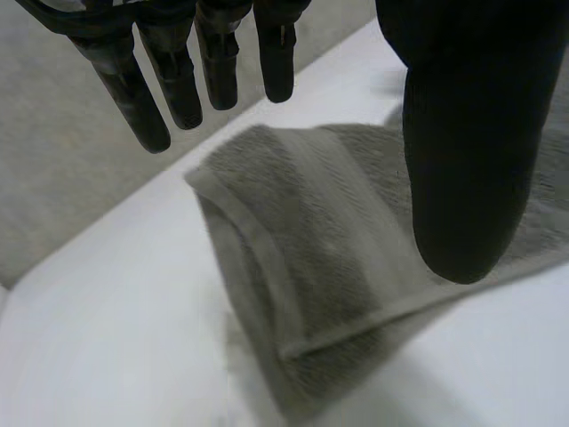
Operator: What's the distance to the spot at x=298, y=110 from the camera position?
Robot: 0.655 m
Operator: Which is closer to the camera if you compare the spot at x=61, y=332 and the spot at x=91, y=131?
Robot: The spot at x=61, y=332
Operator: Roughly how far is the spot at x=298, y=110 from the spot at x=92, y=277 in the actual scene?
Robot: 0.454 m
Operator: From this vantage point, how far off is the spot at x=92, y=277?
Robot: 0.542 m
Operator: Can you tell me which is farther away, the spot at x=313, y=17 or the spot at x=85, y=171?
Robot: The spot at x=313, y=17
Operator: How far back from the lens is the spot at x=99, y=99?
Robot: 0.616 m
